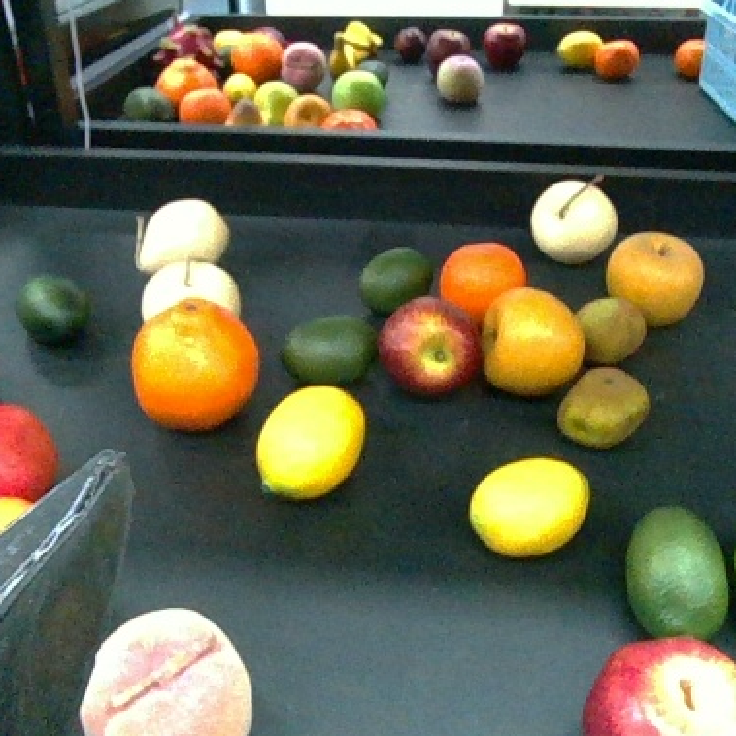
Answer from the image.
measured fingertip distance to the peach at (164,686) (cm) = 32.4
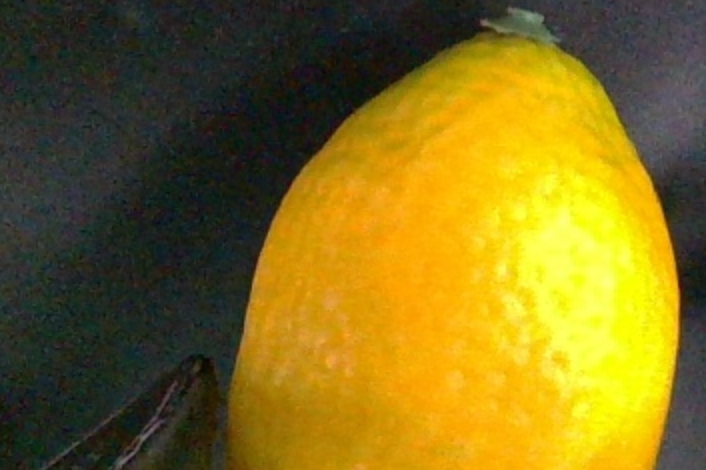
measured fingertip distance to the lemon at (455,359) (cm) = 2.4
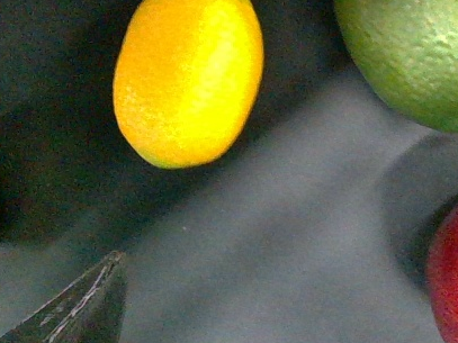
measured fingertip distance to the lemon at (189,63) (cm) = 9.5
